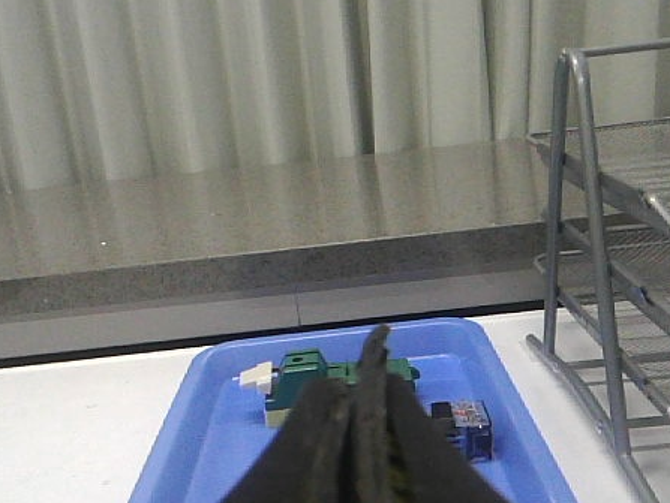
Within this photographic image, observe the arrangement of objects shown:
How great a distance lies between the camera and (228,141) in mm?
1364

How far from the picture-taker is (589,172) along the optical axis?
0.459 m

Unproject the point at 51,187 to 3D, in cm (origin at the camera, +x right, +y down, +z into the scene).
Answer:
(-50.8, -11.4, 133.9)

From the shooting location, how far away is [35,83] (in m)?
1.316

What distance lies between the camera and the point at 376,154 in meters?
1.310

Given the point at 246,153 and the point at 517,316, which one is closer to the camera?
the point at 517,316

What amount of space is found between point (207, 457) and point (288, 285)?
0.244 meters

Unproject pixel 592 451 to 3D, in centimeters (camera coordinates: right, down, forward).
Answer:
(17.7, 13.7, 50.2)

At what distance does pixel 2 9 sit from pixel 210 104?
0.372 metres

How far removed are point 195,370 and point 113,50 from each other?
2.761 ft

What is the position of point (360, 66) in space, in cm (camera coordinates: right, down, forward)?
(4.6, -33.2, 131.8)

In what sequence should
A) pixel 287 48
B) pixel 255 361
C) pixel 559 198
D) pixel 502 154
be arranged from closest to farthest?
pixel 559 198 < pixel 255 361 < pixel 502 154 < pixel 287 48

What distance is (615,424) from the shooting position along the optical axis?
18.23 inches

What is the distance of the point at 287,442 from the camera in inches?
3.76

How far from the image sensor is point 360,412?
10.6 cm

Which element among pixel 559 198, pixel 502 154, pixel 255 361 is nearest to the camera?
pixel 559 198

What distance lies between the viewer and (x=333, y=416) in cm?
10.0

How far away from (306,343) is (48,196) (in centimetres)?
74.7

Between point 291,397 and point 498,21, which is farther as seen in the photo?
point 498,21

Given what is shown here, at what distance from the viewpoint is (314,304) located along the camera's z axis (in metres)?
0.766

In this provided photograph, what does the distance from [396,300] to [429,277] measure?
0.042 meters

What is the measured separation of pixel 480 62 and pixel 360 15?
22.6 cm
